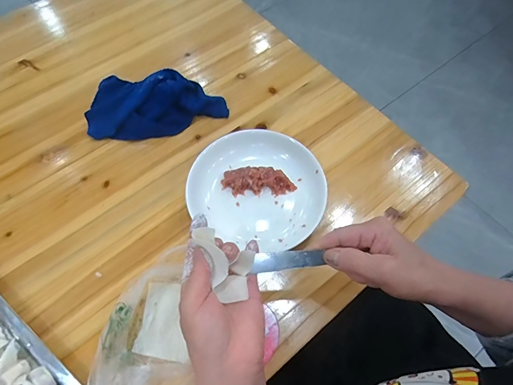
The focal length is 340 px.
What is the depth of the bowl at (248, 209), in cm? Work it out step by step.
Opposite edges: (185, 190), (327, 190)
Physical span: about 18.8 cm
Apparent span = 327 - 185 = 142 px
Distance from the camera = focal length * physical span / apparent span = 340 * 18.8 / 142 = 45.0 cm
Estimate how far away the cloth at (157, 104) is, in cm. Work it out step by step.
Opposite edges: (84, 116), (224, 98)
Physical span: about 20.8 cm
Apparent span = sqrt((224 - 84)^2 + (116 - 98)^2) = 141 px
Distance from the camera = focal length * physical span / apparent span = 340 * 20.8 / 141 = 50.2 cm
